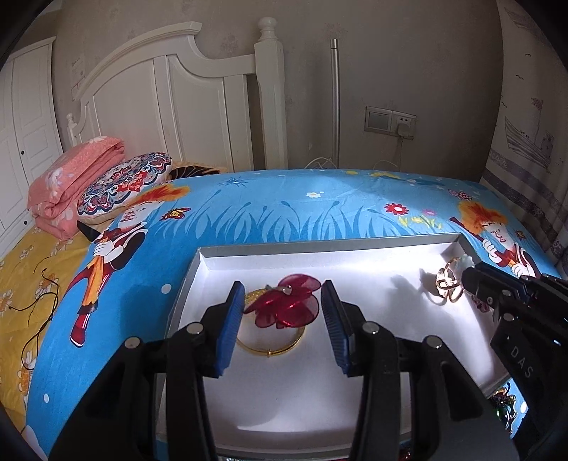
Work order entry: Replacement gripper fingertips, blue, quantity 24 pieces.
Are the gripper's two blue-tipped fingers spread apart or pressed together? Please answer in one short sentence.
The two fingers are spread apart.

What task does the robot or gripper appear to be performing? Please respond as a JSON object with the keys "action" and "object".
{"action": "grasping or placing", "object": "ring-shaped item with a dark red flower"}

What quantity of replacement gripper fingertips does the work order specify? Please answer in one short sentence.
The work order specifies 24 pieces.

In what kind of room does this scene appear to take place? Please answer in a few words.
A bedroom.

Point <367, 128> is how far from the camera? Reply in plain English.
Looks like 63.1 cm.

